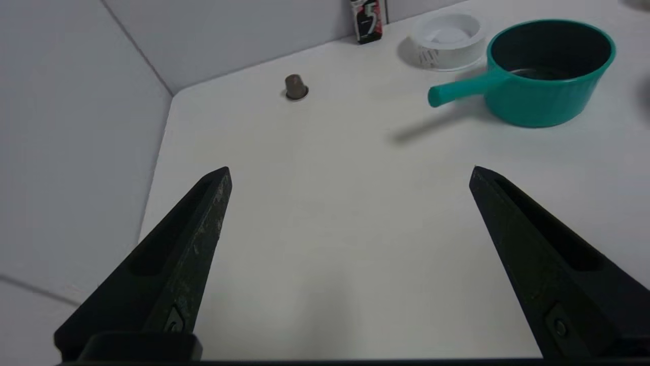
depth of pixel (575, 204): The camera is 28.7 cm from pixel (575, 204).
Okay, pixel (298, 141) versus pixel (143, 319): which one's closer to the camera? Pixel (143, 319).
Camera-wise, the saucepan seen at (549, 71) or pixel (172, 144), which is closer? The saucepan seen at (549, 71) sits closer.
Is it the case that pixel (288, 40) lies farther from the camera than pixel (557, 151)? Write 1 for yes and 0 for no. 1
